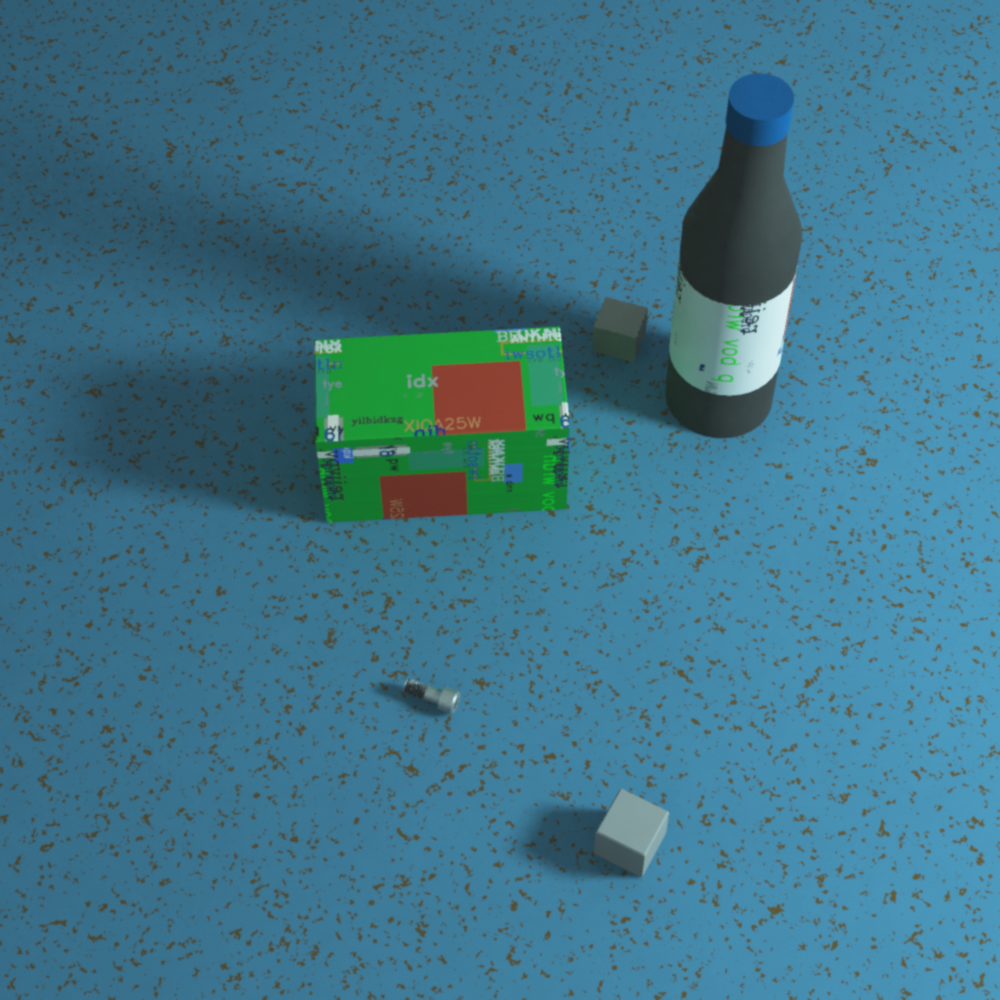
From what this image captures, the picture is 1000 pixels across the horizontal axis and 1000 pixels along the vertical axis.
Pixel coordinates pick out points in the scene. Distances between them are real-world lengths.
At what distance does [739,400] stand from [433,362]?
168 millimetres

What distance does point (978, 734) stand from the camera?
1000 millimetres

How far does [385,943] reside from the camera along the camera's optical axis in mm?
942

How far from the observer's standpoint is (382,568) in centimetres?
105.5

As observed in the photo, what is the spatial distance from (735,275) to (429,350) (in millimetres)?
165

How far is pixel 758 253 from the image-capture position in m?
0.977

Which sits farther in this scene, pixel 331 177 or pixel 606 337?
pixel 331 177

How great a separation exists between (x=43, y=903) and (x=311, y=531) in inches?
9.44

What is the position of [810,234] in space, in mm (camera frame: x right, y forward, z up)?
(183, 1180, 156)

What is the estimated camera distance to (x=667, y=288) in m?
1.159

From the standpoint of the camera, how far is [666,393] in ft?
3.641

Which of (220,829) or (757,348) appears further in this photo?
(757,348)

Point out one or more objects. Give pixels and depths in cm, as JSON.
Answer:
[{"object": "bottle", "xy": [736, 271], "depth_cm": 98.3}, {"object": "block", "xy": [631, 832], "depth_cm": 94.4}]

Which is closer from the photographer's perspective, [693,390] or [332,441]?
[332,441]

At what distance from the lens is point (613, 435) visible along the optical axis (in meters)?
1.102

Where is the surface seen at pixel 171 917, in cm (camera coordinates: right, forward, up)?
(-15.6, 94.9, -19.8)

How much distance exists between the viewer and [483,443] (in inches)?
40.08

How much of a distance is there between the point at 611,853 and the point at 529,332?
27.4cm
